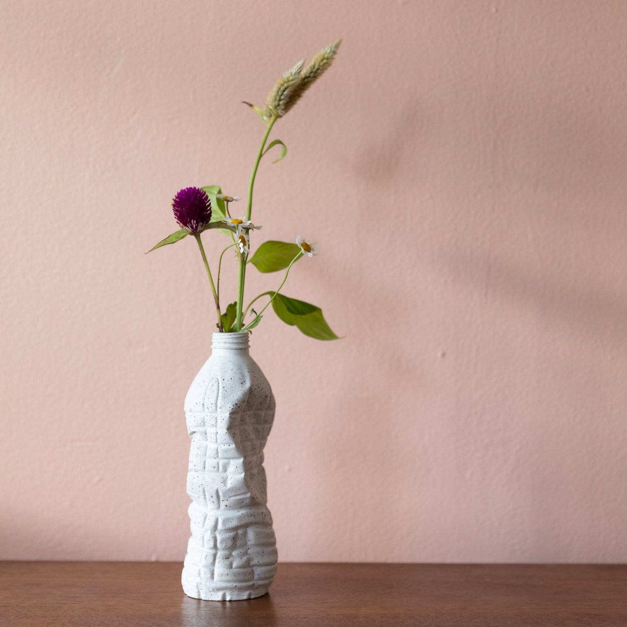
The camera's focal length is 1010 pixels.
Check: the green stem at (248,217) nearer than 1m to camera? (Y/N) Y
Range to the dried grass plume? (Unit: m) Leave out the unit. 0.745
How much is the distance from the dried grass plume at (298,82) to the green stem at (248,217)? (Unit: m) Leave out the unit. 0.106
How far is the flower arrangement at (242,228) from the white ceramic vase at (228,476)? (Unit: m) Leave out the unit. 0.181
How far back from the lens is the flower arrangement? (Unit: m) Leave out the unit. 0.740
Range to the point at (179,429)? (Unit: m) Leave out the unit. 0.845
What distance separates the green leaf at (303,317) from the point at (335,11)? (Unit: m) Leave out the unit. 0.267
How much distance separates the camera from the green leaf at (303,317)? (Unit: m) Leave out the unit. 0.772
